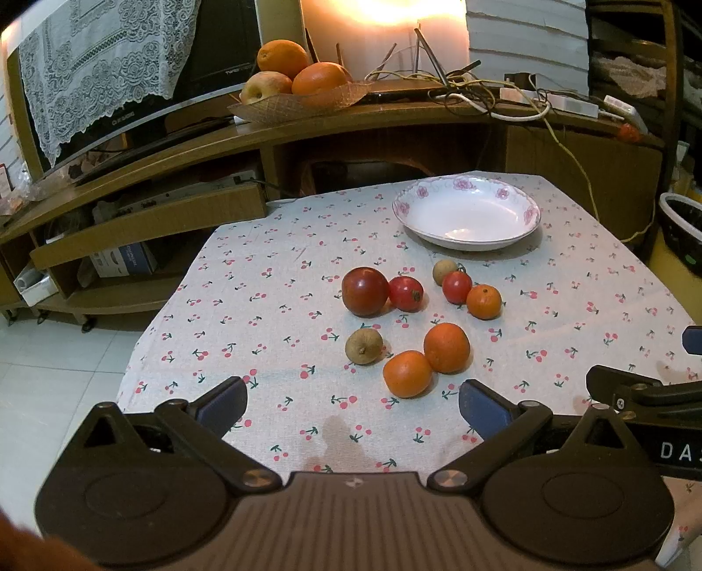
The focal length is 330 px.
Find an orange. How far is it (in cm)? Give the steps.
Location: (408, 371)
Edge pixels: (386, 383), (429, 365)
Apparent span = √((429 - 386)² + (383 - 365)²) = 47 px
Real span ≈ 3.2 cm
Depth = focal length × real span / apparent span = 330 × 3.2 / 47 = 22.5 cm
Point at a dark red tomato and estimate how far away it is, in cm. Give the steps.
Location: (364, 286)
Edge pixels: (365, 267), (365, 316)
Apparent span = 316 - 267 = 49 px
Real span ≈ 4.2 cm
Depth = focal length × real span / apparent span = 330 × 4.2 / 49 = 28.3 cm
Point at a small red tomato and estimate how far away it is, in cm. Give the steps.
Location: (406, 290)
Edge pixels: (406, 276), (406, 311)
Apparent span = 311 - 276 = 35 px
Real span ≈ 3.0 cm
Depth = focal length × real span / apparent span = 330 × 3.0 / 35 = 28.3 cm
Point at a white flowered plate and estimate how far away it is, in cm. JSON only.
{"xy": [464, 213], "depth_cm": 39.0}
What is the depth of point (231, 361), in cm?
26.3
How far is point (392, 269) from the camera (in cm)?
33.8
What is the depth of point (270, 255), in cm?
38.3
